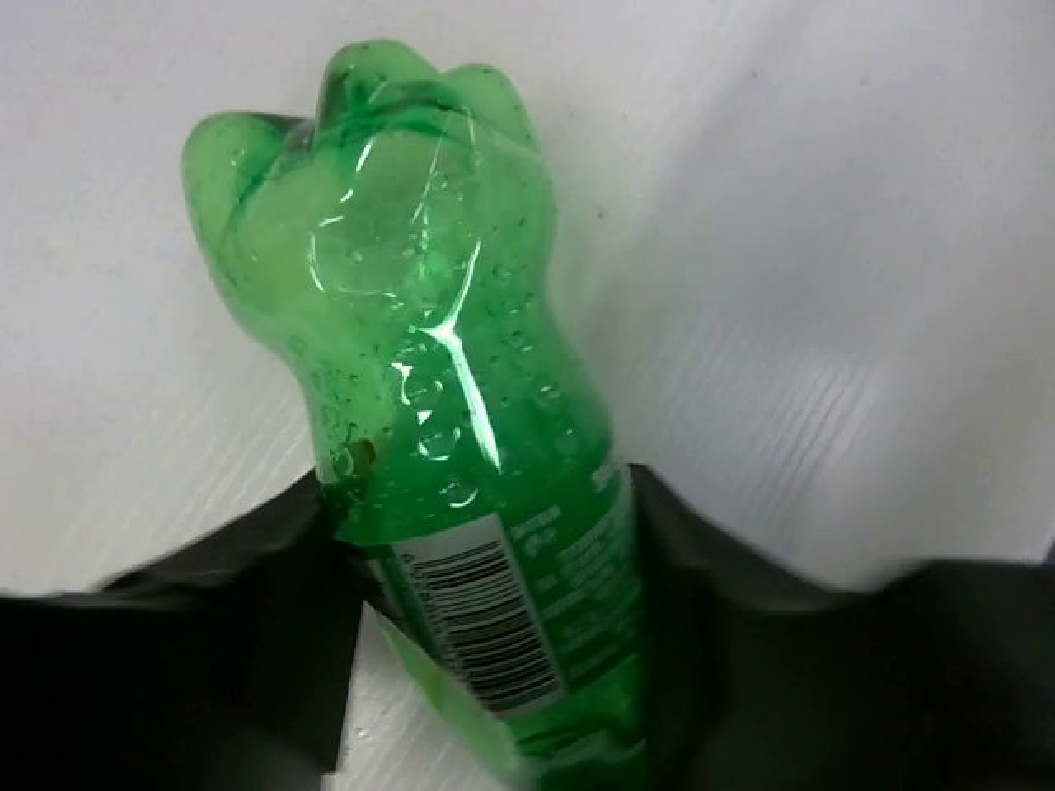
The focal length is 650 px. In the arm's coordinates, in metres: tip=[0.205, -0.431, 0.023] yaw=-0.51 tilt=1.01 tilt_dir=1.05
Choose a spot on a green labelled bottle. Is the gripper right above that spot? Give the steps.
Green labelled bottle: pixel (432, 330)
Going straight down, the gripper lands at: (501, 473)
Gap right in the picture ~ -0.010 m
Gap up in the picture ~ 0.023 m
Picture right, in the arm's axes = (cos(yaw), sin(yaw)) = (cos(-0.51), sin(-0.51)) = (0.873, -0.488)
Picture up, in the arm's axes = (-sin(yaw), cos(yaw)) = (0.488, 0.873)
Move = gap right * picture right + gap up * picture up = -0.010 * (0.873, -0.488) + 0.023 * (0.488, 0.873) = (0.002, 0.025) m
Goal = tip + move = (0.205, -0.431) + (0.002, 0.025) = (0.207, -0.406) m
Length of the move = sqrt(0.002**2 + 0.025**2) = 0.025 m
Lined up (within 0.02 m)? 0.025 >= 0.02, so no
